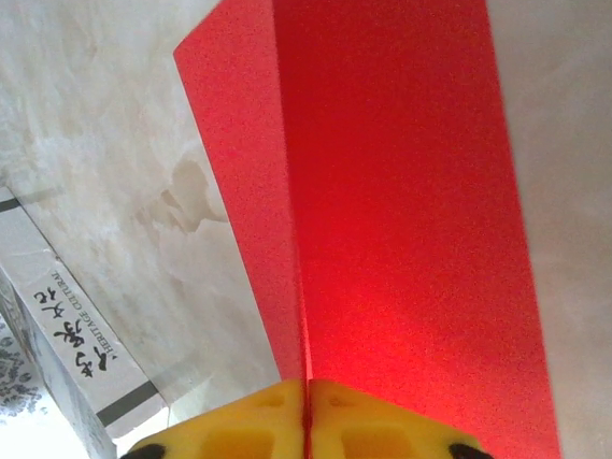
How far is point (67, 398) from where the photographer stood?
0.35 m

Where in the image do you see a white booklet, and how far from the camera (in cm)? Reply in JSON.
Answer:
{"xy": [63, 321], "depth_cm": 31.8}

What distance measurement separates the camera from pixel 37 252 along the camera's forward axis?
356 mm

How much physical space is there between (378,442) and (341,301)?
5.5 centimetres

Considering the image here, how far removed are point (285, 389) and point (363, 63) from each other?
0.07 meters

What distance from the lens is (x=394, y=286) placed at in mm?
109

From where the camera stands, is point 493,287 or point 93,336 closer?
point 493,287

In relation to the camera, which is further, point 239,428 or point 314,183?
point 314,183

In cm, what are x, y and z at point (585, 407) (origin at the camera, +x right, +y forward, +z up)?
(5.9, 8.7, -3.7)

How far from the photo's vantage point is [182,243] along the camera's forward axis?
18.7 centimetres

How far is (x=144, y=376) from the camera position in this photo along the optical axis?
305mm

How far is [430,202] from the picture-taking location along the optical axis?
9.4 centimetres

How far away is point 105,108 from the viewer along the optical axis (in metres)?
0.19

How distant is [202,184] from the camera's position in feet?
0.52

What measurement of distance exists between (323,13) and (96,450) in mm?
373

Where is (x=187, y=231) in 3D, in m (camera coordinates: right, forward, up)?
(-0.050, 0.179, -0.001)

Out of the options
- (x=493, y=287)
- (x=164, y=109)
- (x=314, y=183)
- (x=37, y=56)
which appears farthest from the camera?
(x=37, y=56)
